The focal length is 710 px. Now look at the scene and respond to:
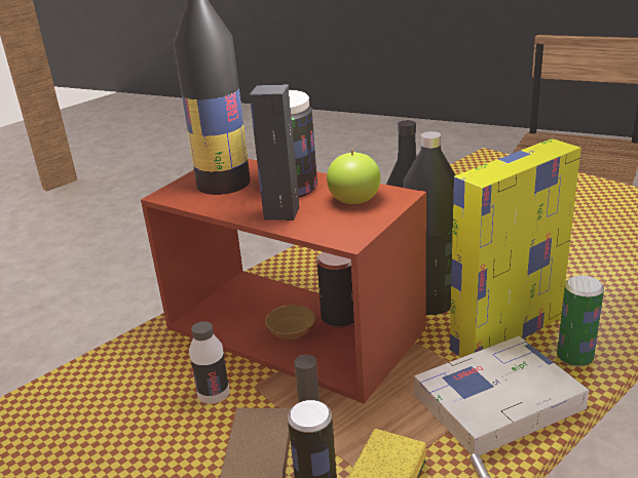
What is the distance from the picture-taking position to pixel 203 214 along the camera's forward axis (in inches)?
41.61

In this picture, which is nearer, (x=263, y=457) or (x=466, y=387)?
(x=263, y=457)

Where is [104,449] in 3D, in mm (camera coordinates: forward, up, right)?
(995, -298, -303)

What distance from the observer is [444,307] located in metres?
1.229

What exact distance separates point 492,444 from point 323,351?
31.0cm

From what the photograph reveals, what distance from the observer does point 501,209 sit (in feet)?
3.285

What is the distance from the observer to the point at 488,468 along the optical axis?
92.7cm

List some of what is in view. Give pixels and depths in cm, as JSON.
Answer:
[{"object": "box", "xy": [511, 245], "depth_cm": 104.5}, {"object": "bowl", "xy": [290, 321], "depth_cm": 121.3}, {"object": "can", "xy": [579, 320], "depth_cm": 104.7}]

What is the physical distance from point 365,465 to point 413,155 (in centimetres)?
54.2

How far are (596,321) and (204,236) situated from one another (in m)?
0.652

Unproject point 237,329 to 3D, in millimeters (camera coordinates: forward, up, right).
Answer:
(1210, -155, -139)

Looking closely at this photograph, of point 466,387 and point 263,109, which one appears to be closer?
point 263,109

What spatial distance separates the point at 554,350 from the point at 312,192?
0.450m

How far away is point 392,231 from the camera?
1.002 meters

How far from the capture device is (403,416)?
1.016 meters

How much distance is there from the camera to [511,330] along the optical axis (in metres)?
1.128

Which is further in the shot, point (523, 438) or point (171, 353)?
point (171, 353)

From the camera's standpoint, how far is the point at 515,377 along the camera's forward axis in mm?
1022
